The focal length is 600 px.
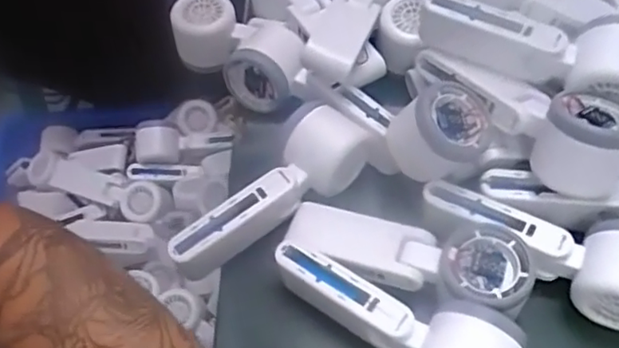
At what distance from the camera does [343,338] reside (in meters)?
0.412

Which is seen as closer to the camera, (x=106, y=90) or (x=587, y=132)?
(x=587, y=132)

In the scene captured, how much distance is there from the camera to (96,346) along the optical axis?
301 millimetres

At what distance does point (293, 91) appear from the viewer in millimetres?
492

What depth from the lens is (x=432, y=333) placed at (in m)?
0.363

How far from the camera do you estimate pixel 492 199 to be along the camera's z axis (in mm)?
417

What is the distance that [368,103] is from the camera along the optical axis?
46.4 cm

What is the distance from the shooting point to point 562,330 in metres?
0.400

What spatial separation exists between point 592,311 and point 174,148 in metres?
0.551

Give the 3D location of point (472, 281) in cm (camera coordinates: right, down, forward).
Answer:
(10.1, 6.7, 37.3)

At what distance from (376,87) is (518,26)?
12.9 centimetres

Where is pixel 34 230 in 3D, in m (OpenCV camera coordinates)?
(-0.153, 0.031, 0.333)

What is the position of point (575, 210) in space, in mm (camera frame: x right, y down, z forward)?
(182, 25, 411)

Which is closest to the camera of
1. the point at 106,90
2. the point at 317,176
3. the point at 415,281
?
the point at 415,281

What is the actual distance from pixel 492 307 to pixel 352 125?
16.3 centimetres

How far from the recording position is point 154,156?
787 mm

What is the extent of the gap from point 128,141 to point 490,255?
624mm

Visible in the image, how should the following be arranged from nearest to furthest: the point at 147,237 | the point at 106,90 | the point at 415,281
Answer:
the point at 415,281, the point at 147,237, the point at 106,90

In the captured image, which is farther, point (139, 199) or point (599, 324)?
point (139, 199)

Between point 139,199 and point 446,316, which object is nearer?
point 446,316

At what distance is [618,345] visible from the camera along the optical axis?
1.312 feet

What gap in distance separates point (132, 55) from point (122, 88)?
0.104 meters

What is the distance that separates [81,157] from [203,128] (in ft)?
0.576
